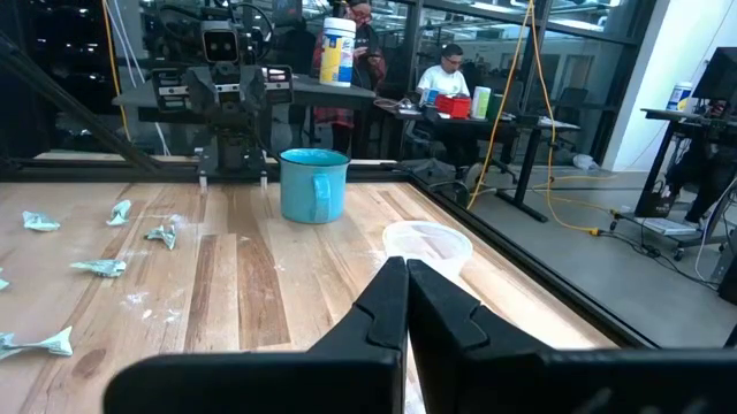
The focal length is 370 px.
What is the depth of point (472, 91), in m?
2.976
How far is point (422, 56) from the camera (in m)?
3.580
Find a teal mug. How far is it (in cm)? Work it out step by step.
Pixel: (313, 167)
Opposite edges: (280, 185), (344, 185)
Apparent size = 344 - 280 = 64 px
Real size ≈ 9.8 cm
Depth = focal length * real size / apparent size = 370 * 9.8 / 64 = 56.7 cm
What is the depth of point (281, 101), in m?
0.570
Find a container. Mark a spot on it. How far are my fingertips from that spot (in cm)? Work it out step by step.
Where the fingertips would meet: at (411, 272), depth ≈ 10.9 cm
Container: at (339, 28), depth ≈ 125.3 cm
Ahead = object depth - fingertip depth = 125.3 - 10.9 = 114.4 cm
Right of the fingertips ≈ -13.1 cm
Down from the fingertips ≈ -62.8 cm
Distance = sqrt(ahead^2 + right^2 + down^2) = sqrt(114.4^2 + (-13.1)^2 + (-62.8)^2) = 131.2 cm
